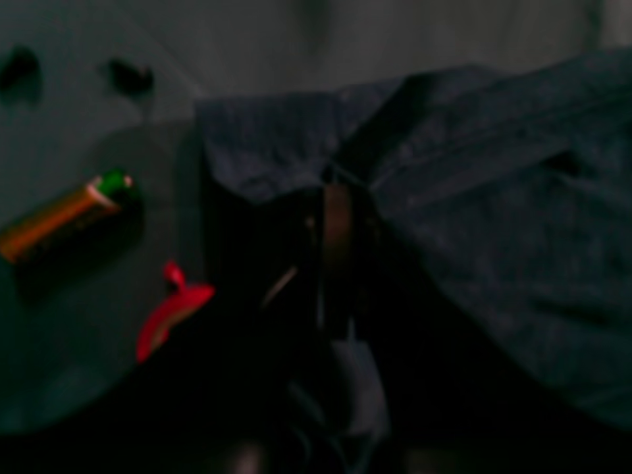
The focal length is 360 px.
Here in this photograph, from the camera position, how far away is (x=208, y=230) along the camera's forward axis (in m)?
0.154

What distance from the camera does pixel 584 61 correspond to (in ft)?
0.513

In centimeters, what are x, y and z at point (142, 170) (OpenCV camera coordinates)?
(-7.0, -2.7, 14.8)

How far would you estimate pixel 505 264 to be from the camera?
0.171m

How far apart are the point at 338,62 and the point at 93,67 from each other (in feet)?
0.310

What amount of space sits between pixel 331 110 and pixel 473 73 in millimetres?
66

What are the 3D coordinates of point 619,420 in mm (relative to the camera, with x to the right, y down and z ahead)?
(172, 104, 190)

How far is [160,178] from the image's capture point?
0.490ft

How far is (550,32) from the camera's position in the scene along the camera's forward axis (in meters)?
0.155

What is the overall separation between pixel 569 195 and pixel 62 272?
0.231 metres

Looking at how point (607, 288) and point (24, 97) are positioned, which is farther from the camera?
point (607, 288)

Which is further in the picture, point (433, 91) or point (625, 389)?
point (625, 389)

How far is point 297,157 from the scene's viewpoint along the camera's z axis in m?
0.145

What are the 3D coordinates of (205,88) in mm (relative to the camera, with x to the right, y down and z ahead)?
(-44, -59, 146)

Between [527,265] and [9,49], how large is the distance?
237mm

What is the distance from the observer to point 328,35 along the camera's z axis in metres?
0.147

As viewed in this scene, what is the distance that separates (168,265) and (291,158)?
0.069m

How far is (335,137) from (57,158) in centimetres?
10.9

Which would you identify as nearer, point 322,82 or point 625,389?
point 322,82

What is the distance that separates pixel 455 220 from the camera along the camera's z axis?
0.164m

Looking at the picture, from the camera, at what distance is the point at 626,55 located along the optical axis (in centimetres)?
15.8
